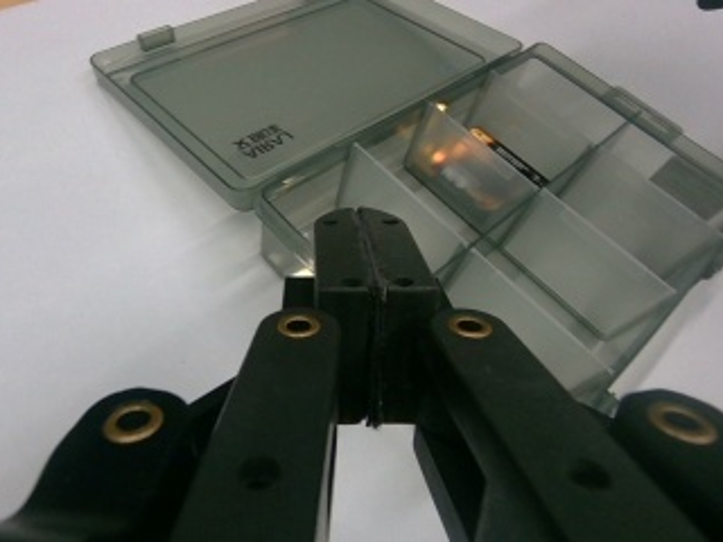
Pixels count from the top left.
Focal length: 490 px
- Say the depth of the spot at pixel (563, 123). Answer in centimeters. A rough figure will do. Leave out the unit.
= 24
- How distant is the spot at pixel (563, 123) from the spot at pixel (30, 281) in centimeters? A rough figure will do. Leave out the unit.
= 25
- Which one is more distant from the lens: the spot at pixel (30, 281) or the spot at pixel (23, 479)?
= spot at pixel (30, 281)
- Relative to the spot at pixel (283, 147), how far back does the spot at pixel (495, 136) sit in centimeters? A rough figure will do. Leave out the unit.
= 4
